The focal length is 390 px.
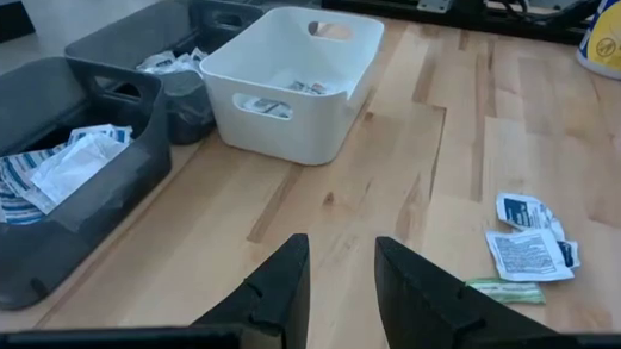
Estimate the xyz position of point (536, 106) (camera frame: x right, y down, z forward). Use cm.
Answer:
(27.1, -8.1, 46.2)

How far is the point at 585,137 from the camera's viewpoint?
1.369 feet

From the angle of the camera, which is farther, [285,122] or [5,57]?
[5,57]

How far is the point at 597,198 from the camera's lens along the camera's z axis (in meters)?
0.347

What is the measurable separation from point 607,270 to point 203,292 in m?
0.303

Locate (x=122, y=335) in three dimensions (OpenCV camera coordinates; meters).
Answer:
(-0.018, 0.015, 0.036)

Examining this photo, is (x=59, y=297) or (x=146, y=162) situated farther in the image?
(x=146, y=162)

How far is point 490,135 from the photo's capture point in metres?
0.416

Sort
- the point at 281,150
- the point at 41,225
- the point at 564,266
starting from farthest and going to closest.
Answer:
the point at 281,150 → the point at 564,266 → the point at 41,225

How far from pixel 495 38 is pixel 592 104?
195 millimetres

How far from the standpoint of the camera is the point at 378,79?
0.504m

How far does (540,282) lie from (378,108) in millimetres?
248

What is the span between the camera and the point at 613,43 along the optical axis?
19.71 inches

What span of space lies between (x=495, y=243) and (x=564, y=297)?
2.28 inches

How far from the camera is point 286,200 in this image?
338 mm

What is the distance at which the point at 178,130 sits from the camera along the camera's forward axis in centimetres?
38.5

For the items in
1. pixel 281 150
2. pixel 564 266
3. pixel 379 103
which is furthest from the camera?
pixel 379 103

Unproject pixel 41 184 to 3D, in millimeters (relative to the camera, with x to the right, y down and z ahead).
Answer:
(-212, 8, 301)

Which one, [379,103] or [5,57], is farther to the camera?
[5,57]

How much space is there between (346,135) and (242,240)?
0.532ft

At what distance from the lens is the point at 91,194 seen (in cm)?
27.6

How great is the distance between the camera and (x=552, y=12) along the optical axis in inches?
24.86
